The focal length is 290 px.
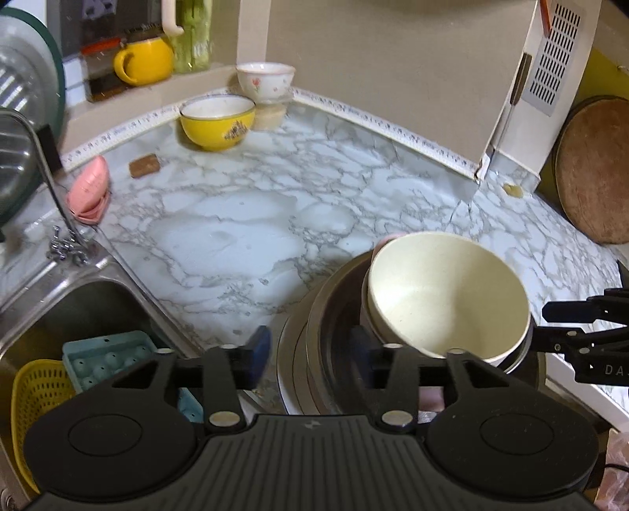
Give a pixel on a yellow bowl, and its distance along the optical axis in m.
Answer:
(217,122), 0.394 m

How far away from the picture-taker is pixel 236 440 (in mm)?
52

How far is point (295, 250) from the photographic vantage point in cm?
33.7

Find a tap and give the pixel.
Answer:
(47,173)

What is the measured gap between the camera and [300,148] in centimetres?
50.3

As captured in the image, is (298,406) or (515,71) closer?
(298,406)

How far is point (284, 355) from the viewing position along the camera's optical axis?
21.9 cm

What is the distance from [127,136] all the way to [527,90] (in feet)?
2.60

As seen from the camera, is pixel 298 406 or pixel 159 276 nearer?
pixel 298 406

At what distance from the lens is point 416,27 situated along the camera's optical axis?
13.01 inches

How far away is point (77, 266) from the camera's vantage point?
29.6 cm

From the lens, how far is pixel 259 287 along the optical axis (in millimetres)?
297

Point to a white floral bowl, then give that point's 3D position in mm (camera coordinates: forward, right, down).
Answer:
(265, 81), at (442, -79, -313)

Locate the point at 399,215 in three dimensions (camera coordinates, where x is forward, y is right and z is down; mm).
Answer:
(407, 126, -65)

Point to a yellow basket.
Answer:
(35,397)

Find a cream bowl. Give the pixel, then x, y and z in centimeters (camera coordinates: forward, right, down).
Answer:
(444, 295), at (20.1, 9.8, 2.5)

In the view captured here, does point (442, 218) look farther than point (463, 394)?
Yes

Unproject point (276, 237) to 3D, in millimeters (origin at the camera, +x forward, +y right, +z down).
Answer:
(346, -41, -28)

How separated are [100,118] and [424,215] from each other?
1.734 feet

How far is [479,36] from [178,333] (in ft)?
1.79

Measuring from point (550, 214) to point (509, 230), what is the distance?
238 millimetres

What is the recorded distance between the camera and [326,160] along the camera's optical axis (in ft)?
1.58

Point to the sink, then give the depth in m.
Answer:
(79, 307), 0.292 m
